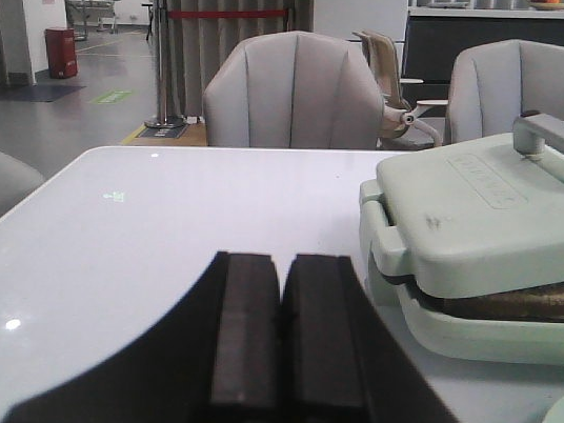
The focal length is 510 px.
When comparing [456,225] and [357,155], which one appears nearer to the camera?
[456,225]

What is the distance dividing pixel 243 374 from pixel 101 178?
74.3 cm

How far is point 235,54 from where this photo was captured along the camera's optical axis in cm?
142.4

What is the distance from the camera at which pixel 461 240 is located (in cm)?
36.1

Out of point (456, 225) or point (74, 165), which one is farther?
point (74, 165)

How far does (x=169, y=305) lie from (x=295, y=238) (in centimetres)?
18.1

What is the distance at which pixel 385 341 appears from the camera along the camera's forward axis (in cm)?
8.7

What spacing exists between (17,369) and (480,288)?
1.106 ft

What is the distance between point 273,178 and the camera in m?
0.786

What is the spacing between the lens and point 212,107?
1.380 meters

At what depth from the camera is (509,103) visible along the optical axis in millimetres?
1356

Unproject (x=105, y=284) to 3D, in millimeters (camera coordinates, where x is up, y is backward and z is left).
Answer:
(-70, -506, 169)

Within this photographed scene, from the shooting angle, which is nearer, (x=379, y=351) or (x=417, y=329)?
(x=379, y=351)

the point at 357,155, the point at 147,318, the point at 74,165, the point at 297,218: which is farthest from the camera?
the point at 357,155

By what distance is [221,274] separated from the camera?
105 millimetres

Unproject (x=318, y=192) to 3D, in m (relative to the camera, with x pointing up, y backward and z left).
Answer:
(0.028, -0.740, -0.052)

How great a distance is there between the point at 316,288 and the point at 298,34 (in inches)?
58.04

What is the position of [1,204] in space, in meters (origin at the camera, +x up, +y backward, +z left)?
(0.010, -0.721, 0.387)

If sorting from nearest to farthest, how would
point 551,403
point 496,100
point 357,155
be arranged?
point 551,403 → point 357,155 → point 496,100

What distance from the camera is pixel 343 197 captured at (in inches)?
28.38

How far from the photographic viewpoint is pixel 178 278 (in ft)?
1.702

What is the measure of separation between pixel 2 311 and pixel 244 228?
0.265 meters
